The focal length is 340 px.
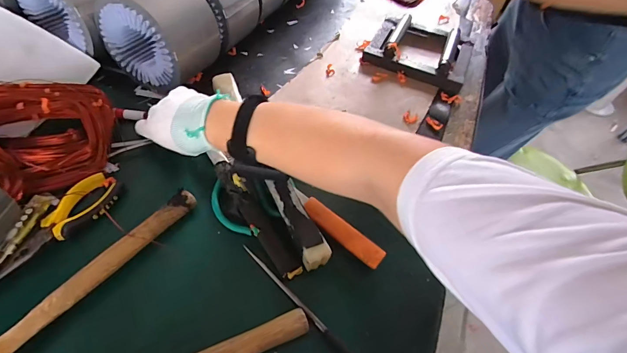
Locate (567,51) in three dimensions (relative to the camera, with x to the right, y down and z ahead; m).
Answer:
(0.511, -0.252, 0.679)

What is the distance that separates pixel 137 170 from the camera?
1.622ft

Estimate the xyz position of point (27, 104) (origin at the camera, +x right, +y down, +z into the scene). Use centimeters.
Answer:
(-37.4, -9.5, 43.2)

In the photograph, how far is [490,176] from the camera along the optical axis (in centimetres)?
23.1

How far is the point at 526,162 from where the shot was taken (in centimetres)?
115.2

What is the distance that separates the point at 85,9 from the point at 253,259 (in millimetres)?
447

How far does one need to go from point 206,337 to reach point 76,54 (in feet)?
1.617

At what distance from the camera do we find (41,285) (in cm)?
38.1

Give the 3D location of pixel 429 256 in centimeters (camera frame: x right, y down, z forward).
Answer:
(8.3, 5.7, 24.7)

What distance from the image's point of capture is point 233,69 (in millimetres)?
643

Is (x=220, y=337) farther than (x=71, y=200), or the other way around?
(x=71, y=200)

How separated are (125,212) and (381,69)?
1.713 feet

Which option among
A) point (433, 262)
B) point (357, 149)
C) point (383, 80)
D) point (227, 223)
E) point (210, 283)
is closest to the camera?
point (433, 262)

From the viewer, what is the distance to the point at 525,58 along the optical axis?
0.768 m

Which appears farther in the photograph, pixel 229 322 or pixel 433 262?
pixel 229 322

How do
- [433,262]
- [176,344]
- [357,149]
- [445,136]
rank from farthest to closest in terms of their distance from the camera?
[445,136], [176,344], [357,149], [433,262]

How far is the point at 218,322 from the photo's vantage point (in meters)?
0.368

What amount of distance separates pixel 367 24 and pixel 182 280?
0.678 meters

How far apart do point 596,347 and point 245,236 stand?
33.3 cm

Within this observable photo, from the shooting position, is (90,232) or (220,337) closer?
(220,337)

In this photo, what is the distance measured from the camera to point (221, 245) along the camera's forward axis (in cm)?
41.2

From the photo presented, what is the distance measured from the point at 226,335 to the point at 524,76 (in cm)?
79.1

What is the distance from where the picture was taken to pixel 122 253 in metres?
0.372
